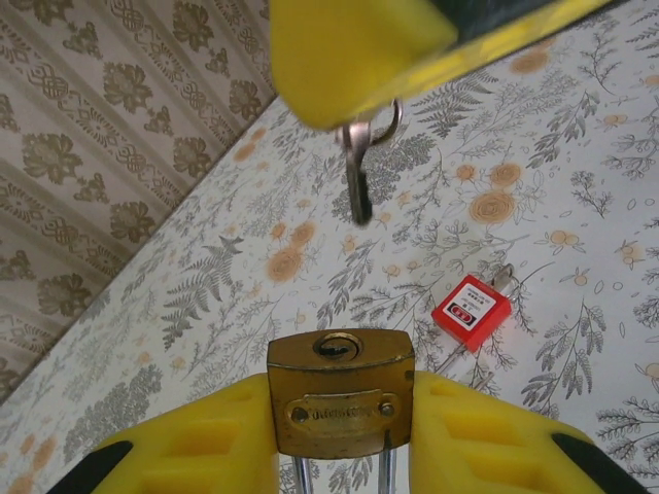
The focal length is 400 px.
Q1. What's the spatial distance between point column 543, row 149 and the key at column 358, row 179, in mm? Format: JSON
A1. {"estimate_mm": 362}

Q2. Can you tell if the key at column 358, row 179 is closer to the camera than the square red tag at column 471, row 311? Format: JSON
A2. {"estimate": true}

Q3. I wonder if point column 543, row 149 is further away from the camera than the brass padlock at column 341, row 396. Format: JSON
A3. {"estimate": true}

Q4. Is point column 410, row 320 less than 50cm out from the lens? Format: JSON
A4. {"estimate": true}

